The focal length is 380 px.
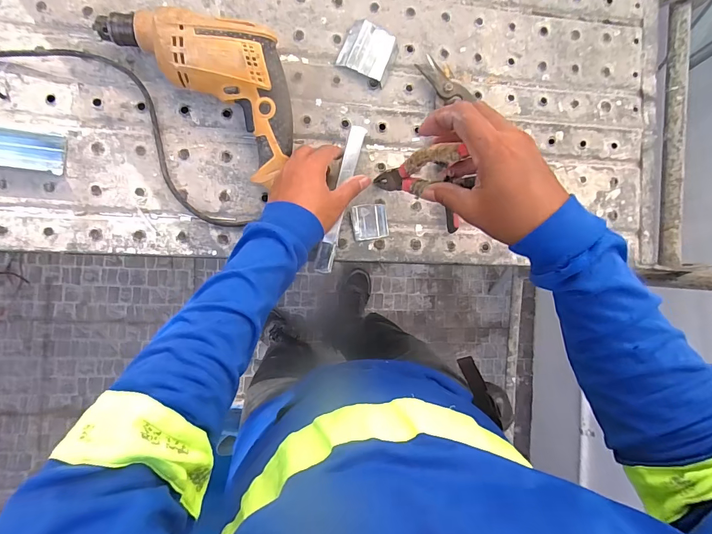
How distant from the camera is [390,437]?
280 millimetres

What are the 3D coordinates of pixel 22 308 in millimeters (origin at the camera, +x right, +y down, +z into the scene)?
(-1148, 142, 1257)

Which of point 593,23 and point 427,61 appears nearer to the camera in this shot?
point 427,61

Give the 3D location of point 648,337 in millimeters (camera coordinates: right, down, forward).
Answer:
(209, 50, 276)

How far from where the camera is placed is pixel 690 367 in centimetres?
27.7

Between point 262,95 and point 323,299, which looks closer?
point 262,95

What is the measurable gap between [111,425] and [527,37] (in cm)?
66.5

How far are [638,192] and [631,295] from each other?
0.393 m

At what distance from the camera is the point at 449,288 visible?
4.923 ft

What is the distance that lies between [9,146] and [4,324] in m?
1.199

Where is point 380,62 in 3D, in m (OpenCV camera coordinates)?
(0.031, -0.267, 0.485)

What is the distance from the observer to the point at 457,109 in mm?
295

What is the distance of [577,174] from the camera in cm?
55.7

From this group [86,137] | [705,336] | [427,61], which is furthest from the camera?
[705,336]

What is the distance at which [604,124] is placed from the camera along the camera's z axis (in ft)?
1.838

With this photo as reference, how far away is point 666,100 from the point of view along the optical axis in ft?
1.977

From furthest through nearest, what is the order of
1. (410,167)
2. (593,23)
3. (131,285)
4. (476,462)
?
1. (131,285)
2. (593,23)
3. (410,167)
4. (476,462)

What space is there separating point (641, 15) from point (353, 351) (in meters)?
1.230

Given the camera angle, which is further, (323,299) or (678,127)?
(323,299)

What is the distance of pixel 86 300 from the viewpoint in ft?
4.198

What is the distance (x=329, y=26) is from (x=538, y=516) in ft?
1.789

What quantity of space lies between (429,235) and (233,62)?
1.037ft

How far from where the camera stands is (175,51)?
0.396m
